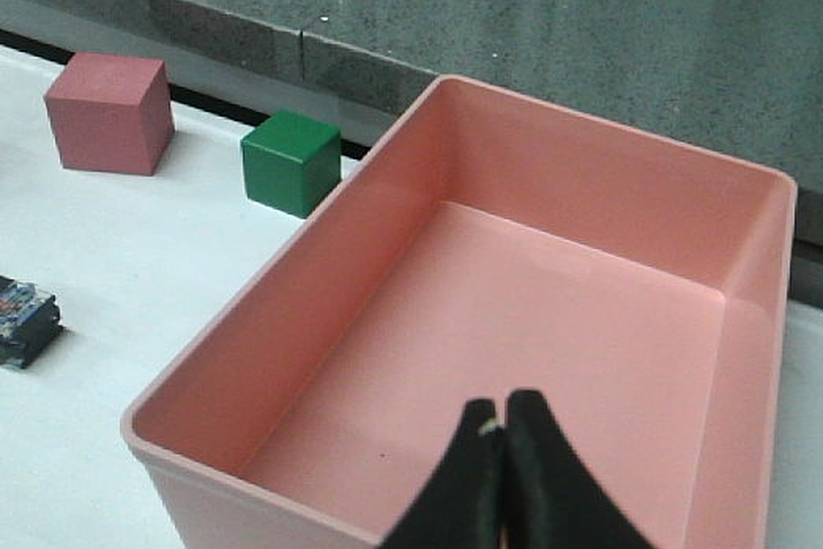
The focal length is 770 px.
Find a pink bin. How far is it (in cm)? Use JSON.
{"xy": [516, 240], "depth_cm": 54.5}
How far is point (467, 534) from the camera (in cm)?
7.7
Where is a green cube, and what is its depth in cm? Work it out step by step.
Location: (292, 150)
Endpoints: (275, 207), (304, 117)
Size in the image = sqrt((304 - 275)**2 + (207 - 117)**2) = 95 px
Actual size ~ 6.6 cm
Depth = focal length * actual size / size in the image = 770 * 6.6 / 95 = 53.5 cm
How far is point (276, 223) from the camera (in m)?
0.532
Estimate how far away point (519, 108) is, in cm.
50.2
